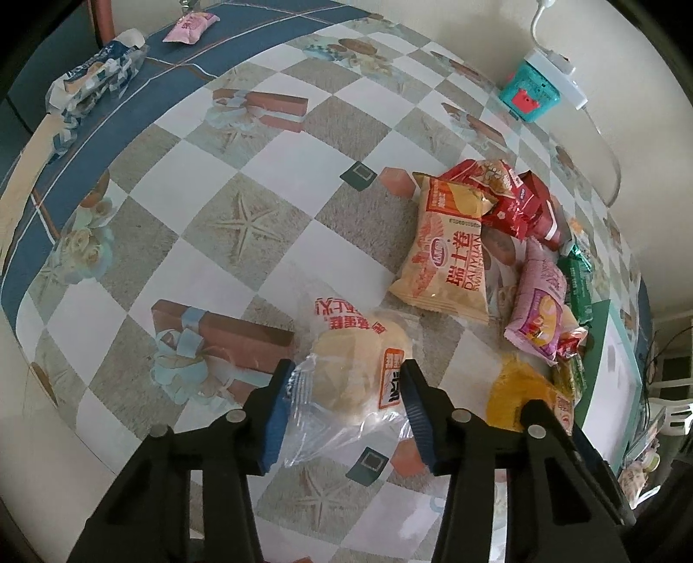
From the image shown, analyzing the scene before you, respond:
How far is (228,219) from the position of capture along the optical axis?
0.513 feet

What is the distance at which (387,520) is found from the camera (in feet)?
0.46

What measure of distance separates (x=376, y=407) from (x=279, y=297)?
87 mm

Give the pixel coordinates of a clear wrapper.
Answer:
(346,359)

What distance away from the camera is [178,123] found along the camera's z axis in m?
0.16

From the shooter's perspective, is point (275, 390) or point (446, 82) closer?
point (275, 390)

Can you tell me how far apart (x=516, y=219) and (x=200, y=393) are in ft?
0.81

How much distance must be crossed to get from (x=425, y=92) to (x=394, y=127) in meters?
0.10

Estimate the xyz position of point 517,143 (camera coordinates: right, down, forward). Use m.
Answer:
(0.235, -0.211, 0.261)

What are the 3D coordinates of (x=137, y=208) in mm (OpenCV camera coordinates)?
(-150, -64, 141)

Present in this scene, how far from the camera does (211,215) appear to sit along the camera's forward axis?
0.506 feet

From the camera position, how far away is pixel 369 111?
204mm

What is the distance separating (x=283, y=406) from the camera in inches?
3.60

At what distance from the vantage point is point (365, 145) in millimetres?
194

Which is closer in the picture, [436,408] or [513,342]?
[436,408]

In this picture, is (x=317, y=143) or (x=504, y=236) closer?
(x=317, y=143)

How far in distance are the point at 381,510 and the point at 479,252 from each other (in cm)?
18.7

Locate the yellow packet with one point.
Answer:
(519, 389)

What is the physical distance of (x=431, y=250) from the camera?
156 millimetres
